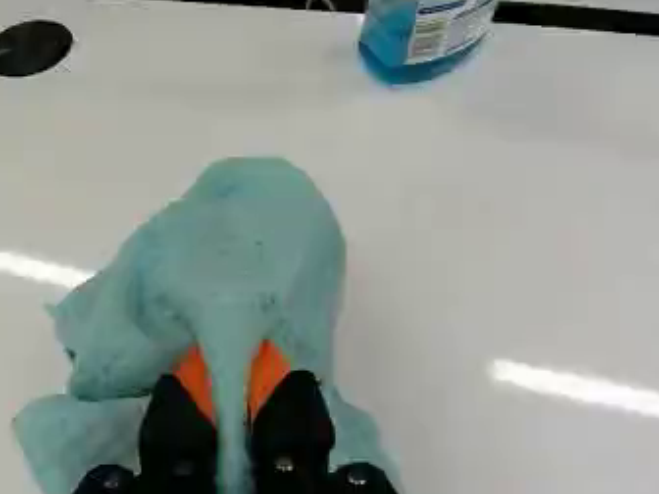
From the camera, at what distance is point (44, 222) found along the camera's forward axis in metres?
0.32

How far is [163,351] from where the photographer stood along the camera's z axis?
5.61 inches

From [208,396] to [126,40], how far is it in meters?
0.44

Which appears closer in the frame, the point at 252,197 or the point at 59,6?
the point at 252,197

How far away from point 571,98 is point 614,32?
0.12 metres

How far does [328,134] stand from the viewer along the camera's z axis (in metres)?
0.40

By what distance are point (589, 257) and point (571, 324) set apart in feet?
0.18

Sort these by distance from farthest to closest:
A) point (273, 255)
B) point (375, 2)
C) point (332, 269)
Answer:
point (375, 2), point (332, 269), point (273, 255)

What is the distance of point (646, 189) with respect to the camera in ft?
1.28

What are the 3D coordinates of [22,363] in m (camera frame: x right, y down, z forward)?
(-0.193, 0.074, 0.261)

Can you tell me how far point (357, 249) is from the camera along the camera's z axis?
0.34m

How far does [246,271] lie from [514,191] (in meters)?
0.28

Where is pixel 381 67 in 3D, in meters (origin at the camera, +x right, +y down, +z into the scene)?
(0.040, -0.151, 0.425)

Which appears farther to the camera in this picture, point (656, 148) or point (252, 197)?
point (656, 148)

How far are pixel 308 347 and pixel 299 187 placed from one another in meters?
0.06

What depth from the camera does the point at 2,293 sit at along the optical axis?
286mm

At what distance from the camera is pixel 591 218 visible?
1.219ft

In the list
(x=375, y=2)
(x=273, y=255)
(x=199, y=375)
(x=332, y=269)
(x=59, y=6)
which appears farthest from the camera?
(x=59, y=6)

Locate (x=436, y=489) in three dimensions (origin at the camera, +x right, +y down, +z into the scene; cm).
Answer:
(5.6, 13.0, 25.8)

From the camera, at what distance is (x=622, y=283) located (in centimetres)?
34.4

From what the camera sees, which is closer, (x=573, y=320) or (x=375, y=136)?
(x=573, y=320)

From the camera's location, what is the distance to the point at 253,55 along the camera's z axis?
443 mm

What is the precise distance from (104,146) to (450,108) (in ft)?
0.94
